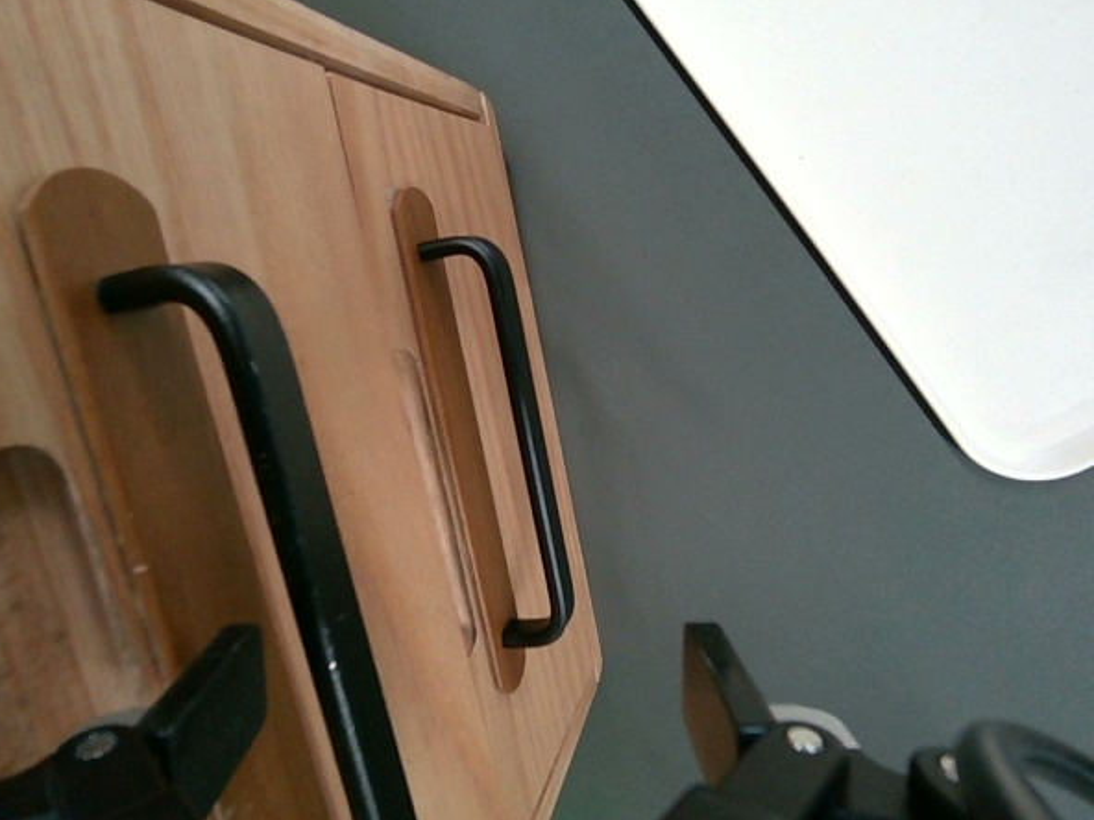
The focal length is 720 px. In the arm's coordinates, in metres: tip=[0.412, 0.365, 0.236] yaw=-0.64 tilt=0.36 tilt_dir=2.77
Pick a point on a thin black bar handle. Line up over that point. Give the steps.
Thin black bar handle: pixel (525, 632)
Spot straight below the gripper: (652, 390)
Offset right in the picture ≈ -0.030 m
Offset up in the picture ≈ -0.077 m
Picture right, in the arm's axes = (cos(yaw), sin(yaw)) = (cos(-0.64), sin(-0.64)) = (0.802, -0.597)
Picture up, in the arm's axes = (-sin(yaw), cos(yaw)) = (0.597, 0.802)
Move = offset right × picture right + offset up × picture up = -0.030 × (0.802, -0.597) + (-0.077) × (0.597, 0.802) = (-0.070, -0.044) m
Target = tip + move = (0.412, 0.365) + (-0.070, -0.044) = (0.342, 0.321) m
Distance to move = √((-0.070)² + (-0.044)²) = 0.083 m
Lined up before moving (within 0.02 m)? 0.083 ≥ 0.02, so no
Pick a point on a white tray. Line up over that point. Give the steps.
White tray: pixel (906, 91)
Spot straight below the gripper: (652, 390)
Offset right in the picture ≈ 0.112 m
Offset up in the picture ≈ 0.143 m
Picture right, in the arm's axes = (cos(yaw), sin(yaw)) = (cos(-0.64), sin(-0.64)) = (0.802, -0.597)
Picture up, in the arm's axes = (-sin(yaw), cos(yaw)) = (0.597, 0.802)
Move = offset right × picture right + offset up × picture up = 0.112 × (0.802, -0.597) + 0.143 × (0.597, 0.802) = (0.175, 0.048) m
Target = tip + move = (0.412, 0.365) + (0.175, 0.048) = (0.587, 0.413) m
Distance to move = √(0.175² + 0.048²) = 0.181 m
Lined up before moving (within 0.02 m)? 0.181 ≥ 0.02, so no
